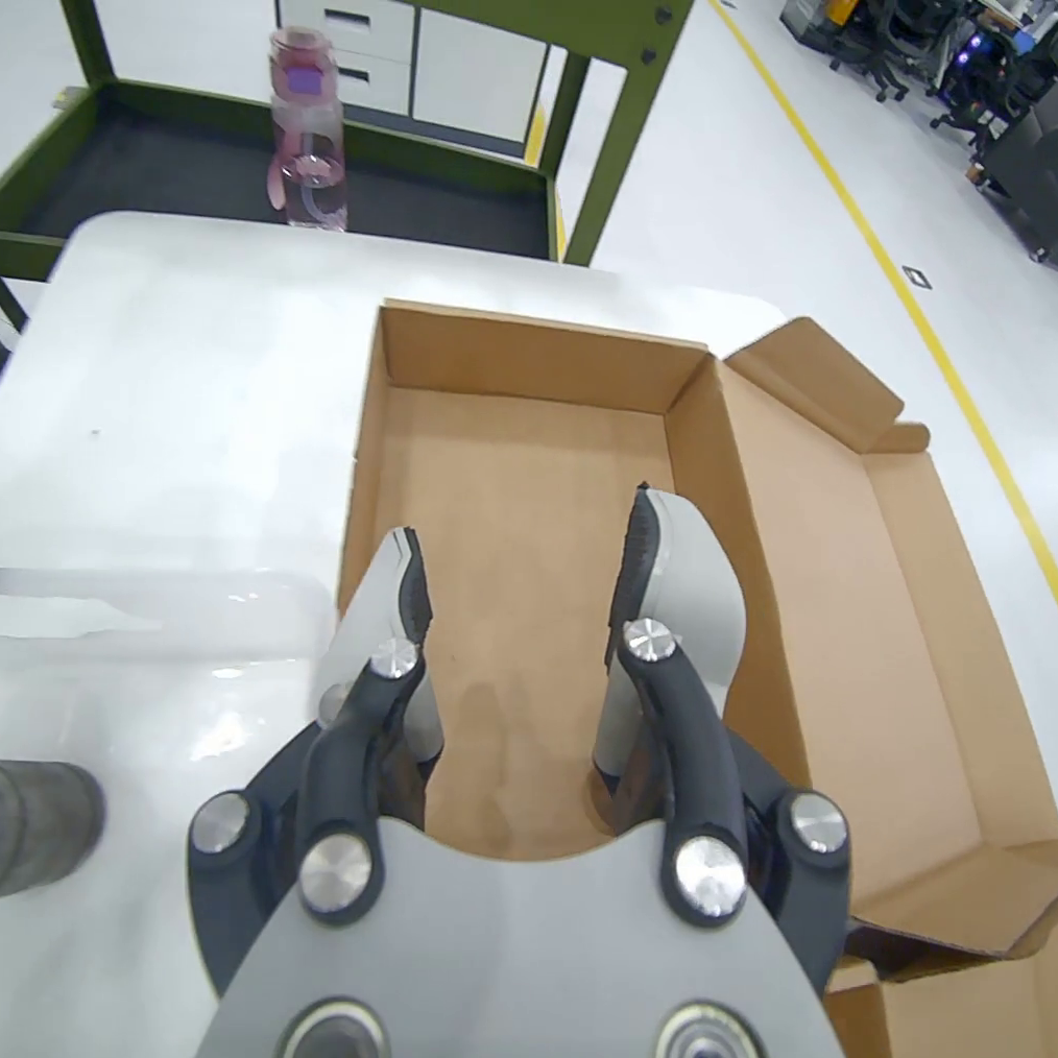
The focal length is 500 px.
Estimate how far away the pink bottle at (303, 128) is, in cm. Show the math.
Real size ≈ 7.6 cm
Endpoints: (274, 128), (342, 128)
Size in the image = 342 - 274 = 68 px
Distance from the camera = focal length * real size / size in the image = 500 * 7.6 / 68 = 55.9 cm
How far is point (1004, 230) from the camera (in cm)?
242.5
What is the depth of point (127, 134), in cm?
64.7
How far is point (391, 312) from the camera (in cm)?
29.0
